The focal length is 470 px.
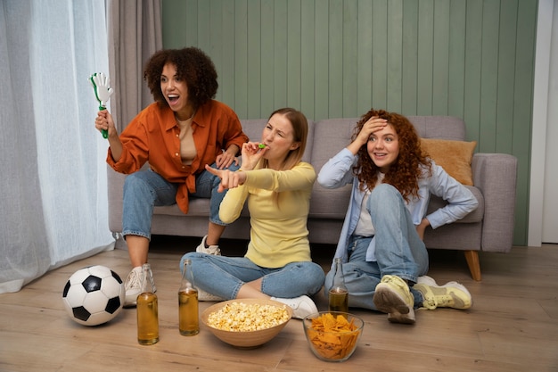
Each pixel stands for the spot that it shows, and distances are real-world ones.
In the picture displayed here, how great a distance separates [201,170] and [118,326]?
938 mm

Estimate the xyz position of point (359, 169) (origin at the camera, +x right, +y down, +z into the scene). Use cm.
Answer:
(34, -7, 196)

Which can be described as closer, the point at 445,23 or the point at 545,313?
the point at 545,313

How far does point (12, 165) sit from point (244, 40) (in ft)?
6.21

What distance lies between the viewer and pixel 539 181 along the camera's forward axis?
307cm

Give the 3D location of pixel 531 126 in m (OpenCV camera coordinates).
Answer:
(1.64, -0.39, 3.06)

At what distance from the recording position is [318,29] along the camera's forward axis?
130 inches

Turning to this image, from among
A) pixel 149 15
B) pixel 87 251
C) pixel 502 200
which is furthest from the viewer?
pixel 149 15

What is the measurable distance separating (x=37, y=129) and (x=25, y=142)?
0.55 feet

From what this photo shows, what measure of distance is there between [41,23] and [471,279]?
248cm

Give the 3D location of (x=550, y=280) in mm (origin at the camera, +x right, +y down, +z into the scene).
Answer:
(1277, 445, 2213)

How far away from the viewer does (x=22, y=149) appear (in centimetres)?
225

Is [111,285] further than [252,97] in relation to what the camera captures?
No

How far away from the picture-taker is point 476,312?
5.73ft

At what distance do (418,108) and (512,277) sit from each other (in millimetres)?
1369

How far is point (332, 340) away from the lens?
1282 mm

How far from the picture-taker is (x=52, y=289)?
2.07 meters

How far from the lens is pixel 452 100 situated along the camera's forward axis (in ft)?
10.4

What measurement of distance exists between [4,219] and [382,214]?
1677 millimetres

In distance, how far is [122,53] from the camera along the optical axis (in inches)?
118

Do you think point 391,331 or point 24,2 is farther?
point 24,2

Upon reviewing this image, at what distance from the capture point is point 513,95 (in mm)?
3066

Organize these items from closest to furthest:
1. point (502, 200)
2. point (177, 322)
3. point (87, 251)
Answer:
point (177, 322)
point (502, 200)
point (87, 251)
